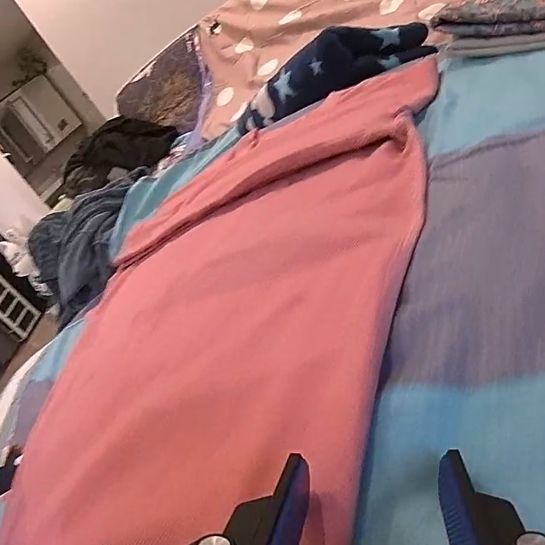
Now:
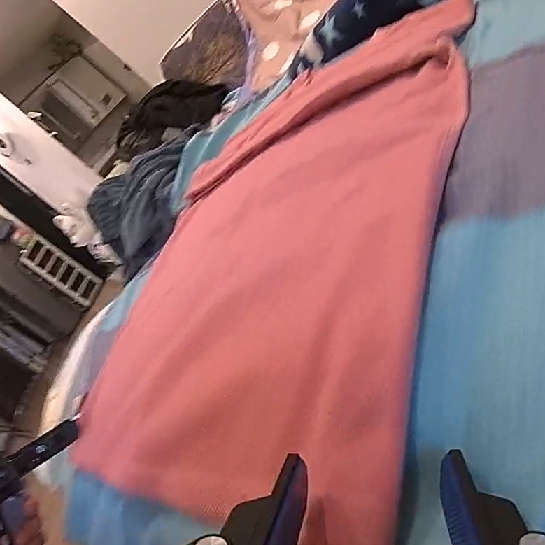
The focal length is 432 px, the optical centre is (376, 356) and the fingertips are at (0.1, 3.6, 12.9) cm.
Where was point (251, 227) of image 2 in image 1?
[177, 320]
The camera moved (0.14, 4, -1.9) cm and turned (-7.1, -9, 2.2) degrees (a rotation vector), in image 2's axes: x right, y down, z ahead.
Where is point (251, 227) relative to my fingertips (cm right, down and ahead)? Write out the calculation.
Same point in image 1: (177, 320)
Lens distortion: too large to triangulate
Estimated depth: about 29.3 cm
Right of the camera: about -9.0 cm
Down from the camera: about -9.4 cm
From the fingertips = (right, down, depth) - fingertips = (-9.0, -9.4, 29.3) - (0.1, 3.6, 12.9) = (-9.1, -13.0, 16.4) cm
Is that point where the fingertips would close? no
